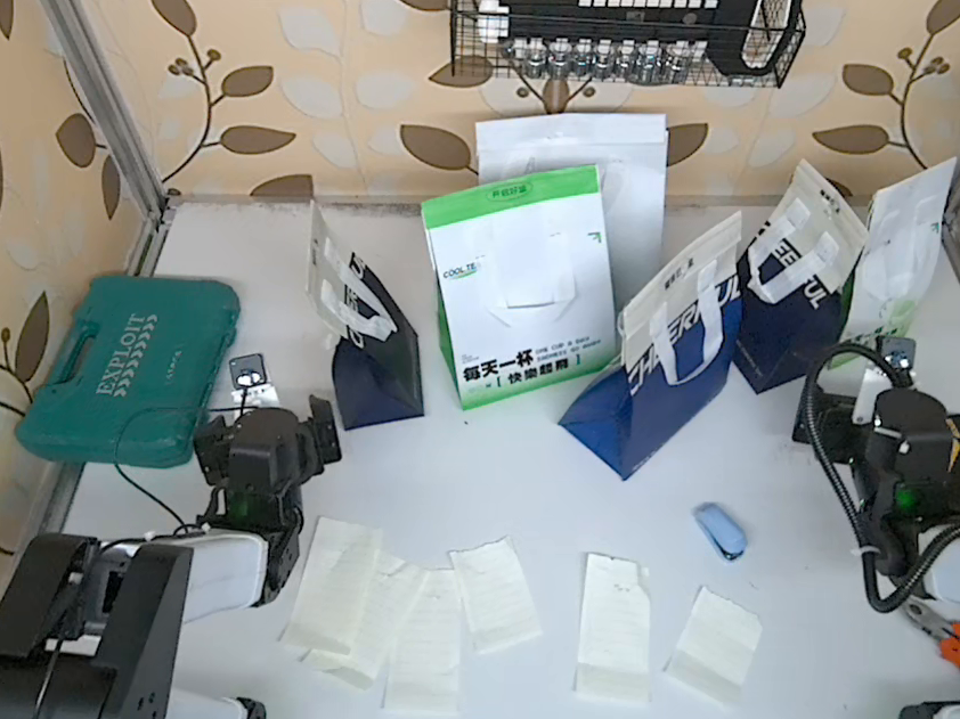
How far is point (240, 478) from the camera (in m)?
0.720
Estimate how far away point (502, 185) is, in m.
0.890
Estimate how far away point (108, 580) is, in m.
0.508
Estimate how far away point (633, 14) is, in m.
0.854
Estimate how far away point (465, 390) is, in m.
0.974
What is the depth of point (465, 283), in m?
0.910
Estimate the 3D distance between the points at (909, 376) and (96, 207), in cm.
101.9
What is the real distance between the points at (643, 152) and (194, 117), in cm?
62.2
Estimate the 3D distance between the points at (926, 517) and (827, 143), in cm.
63.5
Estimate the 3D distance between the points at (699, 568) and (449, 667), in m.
0.279
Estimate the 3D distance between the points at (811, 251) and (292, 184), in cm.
74.6
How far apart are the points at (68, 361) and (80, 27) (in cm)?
40.9
